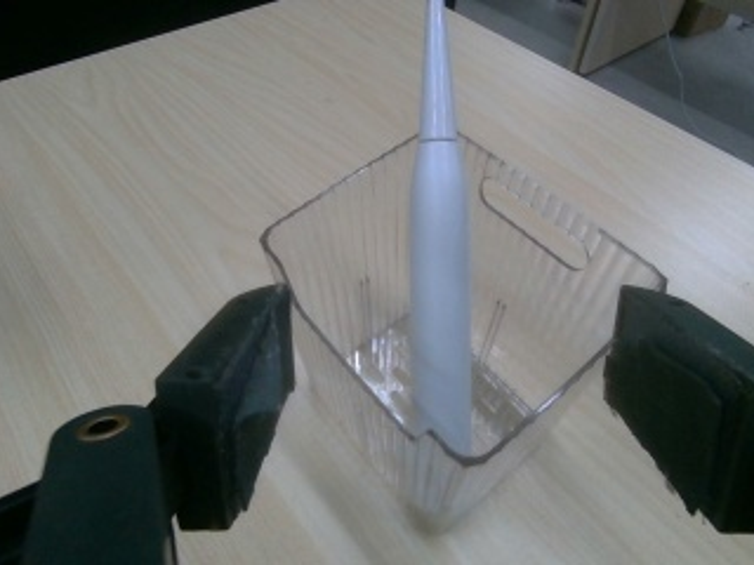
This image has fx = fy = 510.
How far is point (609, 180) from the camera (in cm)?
37.9
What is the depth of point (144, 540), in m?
0.046
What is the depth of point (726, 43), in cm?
206.7
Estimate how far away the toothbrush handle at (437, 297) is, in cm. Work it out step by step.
Actual size ≈ 2.2 cm
Edge pixels: (411, 297), (470, 297)
Size in pixels = 470 - 411 = 59 px
Depth = focal length × actual size / size in pixels = 510 × 2.2 / 59 = 19.0 cm
